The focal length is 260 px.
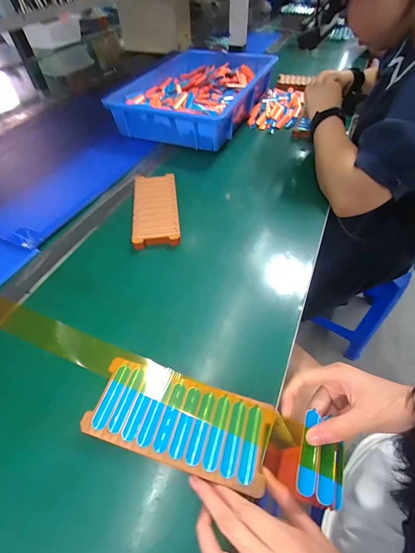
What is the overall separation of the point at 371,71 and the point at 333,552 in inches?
37.49

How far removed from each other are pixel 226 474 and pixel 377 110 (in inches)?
25.37

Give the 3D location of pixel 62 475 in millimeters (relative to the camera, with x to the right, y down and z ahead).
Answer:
(-137, 187, 248)

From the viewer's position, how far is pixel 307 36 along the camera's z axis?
53.1 centimetres

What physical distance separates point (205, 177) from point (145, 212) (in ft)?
0.543

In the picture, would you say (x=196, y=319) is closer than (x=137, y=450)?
No

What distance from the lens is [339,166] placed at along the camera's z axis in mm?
423

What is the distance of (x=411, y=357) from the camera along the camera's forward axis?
116.5 cm

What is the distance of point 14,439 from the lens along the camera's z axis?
0.873ft

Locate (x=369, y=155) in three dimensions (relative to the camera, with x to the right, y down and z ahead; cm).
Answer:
(24.9, -18.5, 40.4)

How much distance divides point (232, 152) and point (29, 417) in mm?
594

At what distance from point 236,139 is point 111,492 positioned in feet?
2.175

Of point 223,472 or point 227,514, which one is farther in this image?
point 223,472

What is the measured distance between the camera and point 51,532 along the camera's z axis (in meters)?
0.223

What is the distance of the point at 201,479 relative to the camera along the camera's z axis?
0.749ft

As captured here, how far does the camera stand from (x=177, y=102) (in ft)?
2.014

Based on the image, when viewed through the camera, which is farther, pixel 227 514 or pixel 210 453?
pixel 210 453

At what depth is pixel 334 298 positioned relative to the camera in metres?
0.801

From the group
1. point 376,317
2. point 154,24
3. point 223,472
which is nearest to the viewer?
point 223,472

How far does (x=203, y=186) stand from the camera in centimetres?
50.9

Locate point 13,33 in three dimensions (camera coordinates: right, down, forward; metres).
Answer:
(-0.744, -0.936, 1.014)

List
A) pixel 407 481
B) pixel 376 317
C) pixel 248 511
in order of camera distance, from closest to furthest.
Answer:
pixel 248 511
pixel 407 481
pixel 376 317

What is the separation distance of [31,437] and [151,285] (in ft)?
0.691
